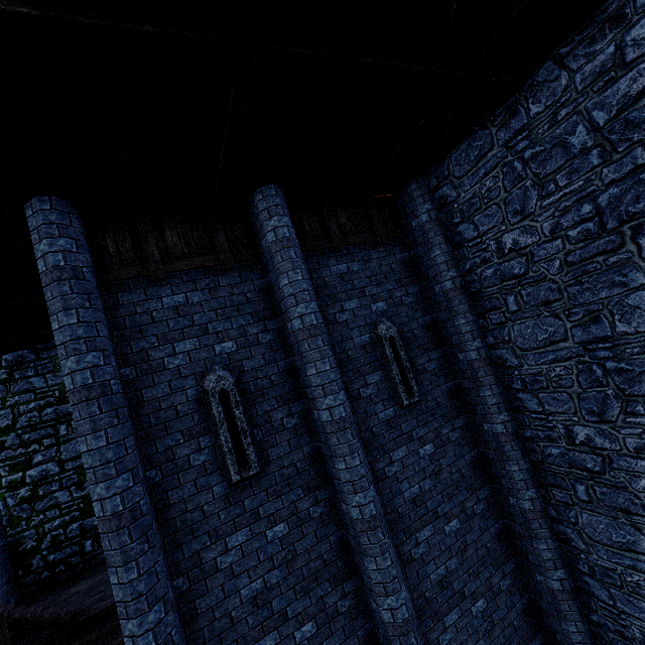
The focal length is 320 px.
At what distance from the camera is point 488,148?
5.57 m

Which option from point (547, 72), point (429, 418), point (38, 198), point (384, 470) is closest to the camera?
point (38, 198)

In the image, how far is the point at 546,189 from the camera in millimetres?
4938

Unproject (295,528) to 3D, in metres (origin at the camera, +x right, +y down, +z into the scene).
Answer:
(-0.43, 3.29, 5.15)

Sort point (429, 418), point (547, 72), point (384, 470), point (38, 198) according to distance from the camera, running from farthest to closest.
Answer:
1. point (429, 418)
2. point (384, 470)
3. point (547, 72)
4. point (38, 198)

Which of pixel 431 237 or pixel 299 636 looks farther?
pixel 431 237

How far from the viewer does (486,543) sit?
6.46 m

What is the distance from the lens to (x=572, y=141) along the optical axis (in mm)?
4516

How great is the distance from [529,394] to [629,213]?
328cm

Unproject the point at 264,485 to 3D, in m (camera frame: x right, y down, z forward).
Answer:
(-0.92, 2.58, 5.11)

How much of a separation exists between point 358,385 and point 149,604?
4.11 metres

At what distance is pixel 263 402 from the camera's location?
537 centimetres

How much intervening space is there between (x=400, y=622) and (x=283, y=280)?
533 cm

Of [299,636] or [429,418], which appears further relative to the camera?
[429,418]

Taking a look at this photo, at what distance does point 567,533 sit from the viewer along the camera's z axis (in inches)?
233

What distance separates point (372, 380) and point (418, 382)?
3.63 ft

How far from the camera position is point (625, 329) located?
4492 mm

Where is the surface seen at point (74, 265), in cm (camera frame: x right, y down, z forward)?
(-313, -72, 406)

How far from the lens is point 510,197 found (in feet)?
17.8

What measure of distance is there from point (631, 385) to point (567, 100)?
4091 millimetres

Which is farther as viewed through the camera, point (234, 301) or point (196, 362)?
point (234, 301)

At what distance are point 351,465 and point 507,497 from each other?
3944 millimetres

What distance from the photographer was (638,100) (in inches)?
152
